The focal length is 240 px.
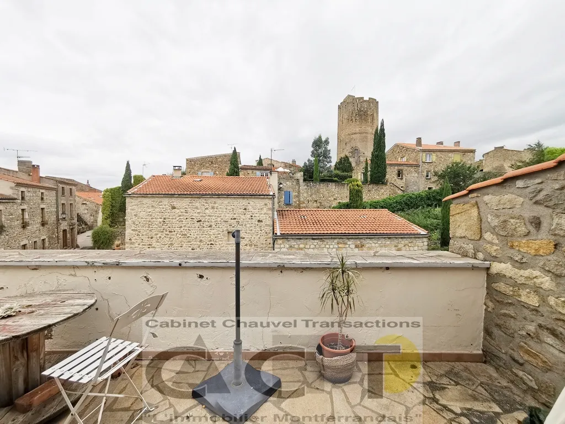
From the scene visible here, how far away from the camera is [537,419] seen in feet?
5.60

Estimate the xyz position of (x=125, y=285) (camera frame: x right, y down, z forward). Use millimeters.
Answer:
(-1619, 754, 2490)

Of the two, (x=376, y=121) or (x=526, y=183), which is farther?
(x=376, y=121)

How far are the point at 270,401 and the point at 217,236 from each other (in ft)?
33.0

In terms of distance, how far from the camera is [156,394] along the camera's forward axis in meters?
2.06

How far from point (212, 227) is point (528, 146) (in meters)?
30.1

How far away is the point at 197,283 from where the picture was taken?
2.51 meters

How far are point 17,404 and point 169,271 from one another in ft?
4.39

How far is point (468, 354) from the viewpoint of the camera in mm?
2520

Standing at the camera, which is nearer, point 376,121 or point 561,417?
point 561,417

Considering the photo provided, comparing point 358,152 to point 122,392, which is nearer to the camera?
point 122,392

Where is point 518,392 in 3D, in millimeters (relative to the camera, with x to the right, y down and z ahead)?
(2036, 1560, 2084)

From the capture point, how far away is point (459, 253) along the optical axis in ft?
9.34

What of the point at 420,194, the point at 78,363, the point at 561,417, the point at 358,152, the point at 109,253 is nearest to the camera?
the point at 561,417

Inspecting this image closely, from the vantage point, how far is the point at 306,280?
251 centimetres

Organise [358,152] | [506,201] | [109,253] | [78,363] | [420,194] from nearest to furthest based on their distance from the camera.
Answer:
[78,363] → [506,201] → [109,253] → [420,194] → [358,152]

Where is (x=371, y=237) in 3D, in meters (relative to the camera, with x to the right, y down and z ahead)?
(3.68, 1.07, 10.04)

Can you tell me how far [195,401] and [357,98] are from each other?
131 ft

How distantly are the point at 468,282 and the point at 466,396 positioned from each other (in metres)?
1.02

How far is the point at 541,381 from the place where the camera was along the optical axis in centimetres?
194

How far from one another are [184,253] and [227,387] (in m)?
1.52

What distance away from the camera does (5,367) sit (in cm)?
179

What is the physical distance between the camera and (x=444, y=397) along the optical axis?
2.04 metres
